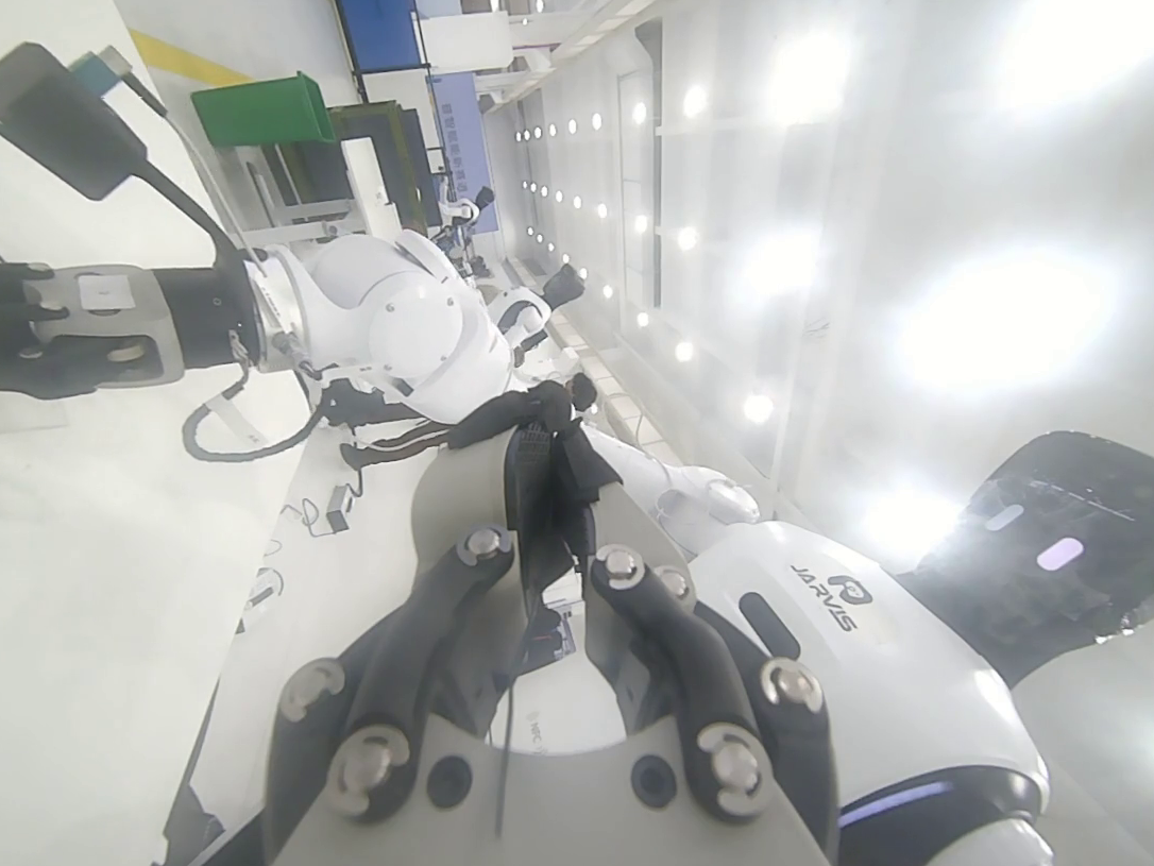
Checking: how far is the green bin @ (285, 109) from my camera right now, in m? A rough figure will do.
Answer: 1.99 m
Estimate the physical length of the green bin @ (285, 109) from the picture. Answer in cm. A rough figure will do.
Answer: 53 cm
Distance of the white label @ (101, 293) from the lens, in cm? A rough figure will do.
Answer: 23 cm
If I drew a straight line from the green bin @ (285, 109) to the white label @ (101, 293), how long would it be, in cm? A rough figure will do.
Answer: 239 cm
